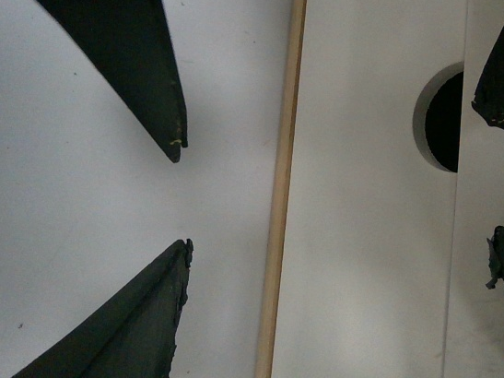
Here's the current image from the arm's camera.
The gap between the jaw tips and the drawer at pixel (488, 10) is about 9.0 centimetres.
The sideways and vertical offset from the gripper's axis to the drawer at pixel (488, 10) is 5.4 centimetres to the right and 5.3 centimetres up.
